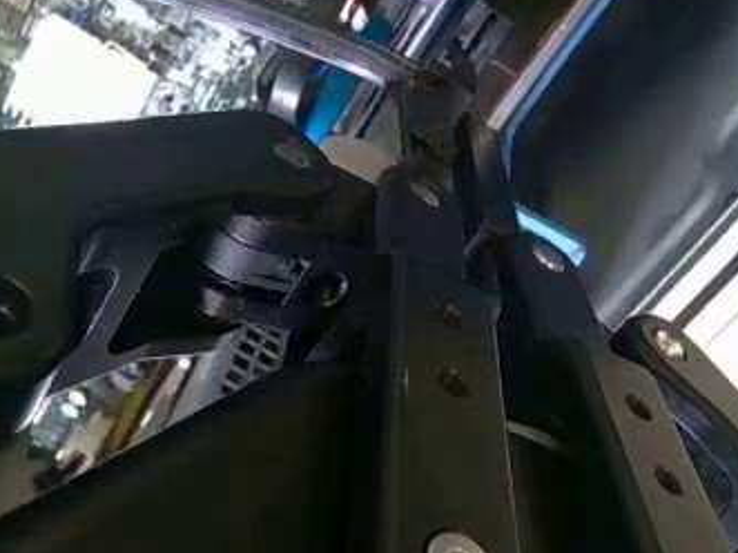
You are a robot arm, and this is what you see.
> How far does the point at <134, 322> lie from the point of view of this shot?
Around 3.9 in.
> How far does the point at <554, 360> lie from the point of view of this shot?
Around 3.9 in.
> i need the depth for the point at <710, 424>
Around 4.1 in.
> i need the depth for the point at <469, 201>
Around 5.2 in.
